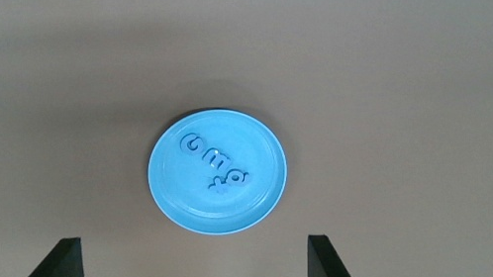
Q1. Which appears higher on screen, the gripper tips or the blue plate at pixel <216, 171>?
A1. the blue plate at pixel <216, 171>

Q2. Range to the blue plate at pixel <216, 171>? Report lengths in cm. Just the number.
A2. 56

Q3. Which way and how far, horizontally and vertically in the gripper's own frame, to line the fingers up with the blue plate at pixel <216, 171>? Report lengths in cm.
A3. right by 1, down by 9

